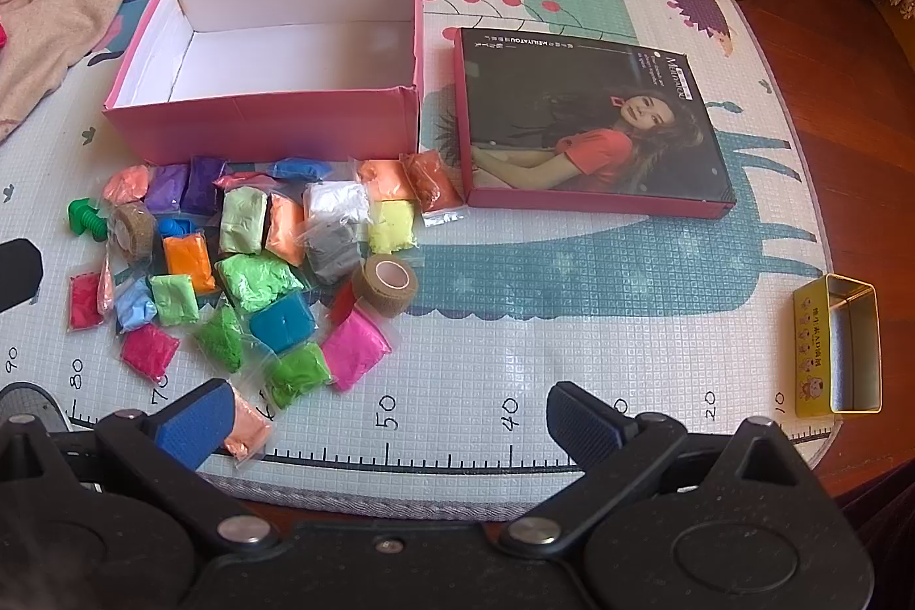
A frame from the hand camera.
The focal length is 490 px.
Tell me which way the green toy bolt should move sideways to be centred in the frame.
right
To be placed on the pink box at (254, 59), does the tan bandage roll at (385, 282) have to go down or up in the frame?
up
Given a 3 cm finger opening, is the tan bandage roll too wide? (Y/N)
Y
in this photo, which way does the green toy bolt have to slide to end up at the tan bandage roll: right or left?
right
Horizontal direction for moving the green toy bolt to the pink box at (254, 59)? (left/right)
right
When the pink box at (254, 59) is moved to the green toy bolt, is the motion up or down in the image?
down
